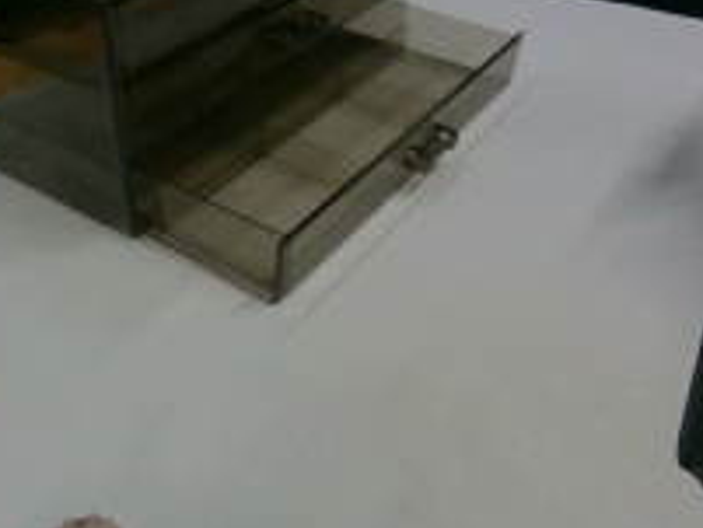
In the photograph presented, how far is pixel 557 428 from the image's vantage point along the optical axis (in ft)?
0.851

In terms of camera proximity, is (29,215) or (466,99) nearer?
(29,215)

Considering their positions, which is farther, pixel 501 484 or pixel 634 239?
pixel 634 239

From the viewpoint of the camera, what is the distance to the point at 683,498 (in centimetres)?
24.4

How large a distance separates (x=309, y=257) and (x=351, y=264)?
2.2 centimetres

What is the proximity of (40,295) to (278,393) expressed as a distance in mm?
106

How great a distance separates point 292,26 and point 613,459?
23.2 centimetres

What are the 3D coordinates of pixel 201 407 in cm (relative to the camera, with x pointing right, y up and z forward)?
(-5.1, -4.9, 25.1)

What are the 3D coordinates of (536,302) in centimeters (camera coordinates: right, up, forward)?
(7.0, -1.5, 30.6)

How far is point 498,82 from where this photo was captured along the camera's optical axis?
1.389 ft

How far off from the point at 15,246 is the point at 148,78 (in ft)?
0.306

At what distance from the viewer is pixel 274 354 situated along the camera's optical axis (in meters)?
0.273

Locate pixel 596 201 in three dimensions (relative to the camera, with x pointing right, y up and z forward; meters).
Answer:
(0.109, 0.028, 0.363)

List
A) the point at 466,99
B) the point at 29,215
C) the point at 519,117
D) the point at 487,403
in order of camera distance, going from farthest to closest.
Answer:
the point at 519,117
the point at 466,99
the point at 29,215
the point at 487,403

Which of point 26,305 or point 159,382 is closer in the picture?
point 159,382

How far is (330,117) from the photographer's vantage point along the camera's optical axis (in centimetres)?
39.6

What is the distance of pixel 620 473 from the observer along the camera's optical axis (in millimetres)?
248

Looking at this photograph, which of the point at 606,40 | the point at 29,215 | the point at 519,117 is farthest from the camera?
the point at 606,40

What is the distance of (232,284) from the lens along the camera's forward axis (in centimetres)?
29.9

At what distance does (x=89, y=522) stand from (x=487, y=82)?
29.7cm

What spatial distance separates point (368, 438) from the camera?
0.248 meters

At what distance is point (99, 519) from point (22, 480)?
3.0 cm

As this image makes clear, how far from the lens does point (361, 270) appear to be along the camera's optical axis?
312 millimetres
